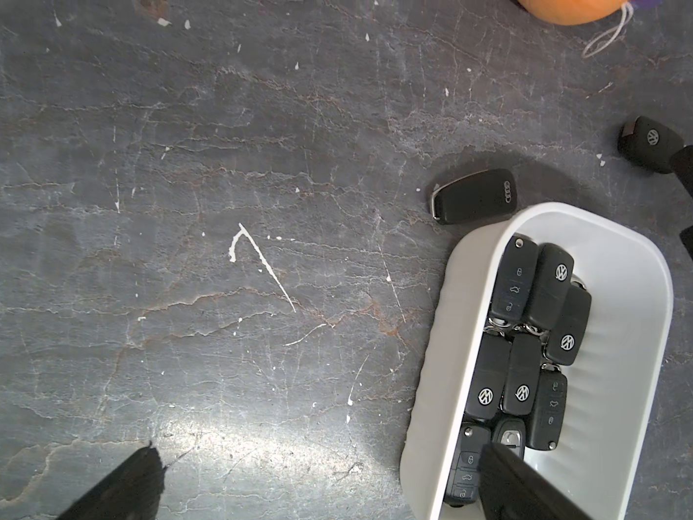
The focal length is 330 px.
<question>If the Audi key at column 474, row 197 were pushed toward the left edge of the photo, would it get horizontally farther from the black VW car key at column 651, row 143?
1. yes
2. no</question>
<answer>1.</answer>
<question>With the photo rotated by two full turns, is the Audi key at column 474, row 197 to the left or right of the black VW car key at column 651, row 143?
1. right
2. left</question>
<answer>2.</answer>
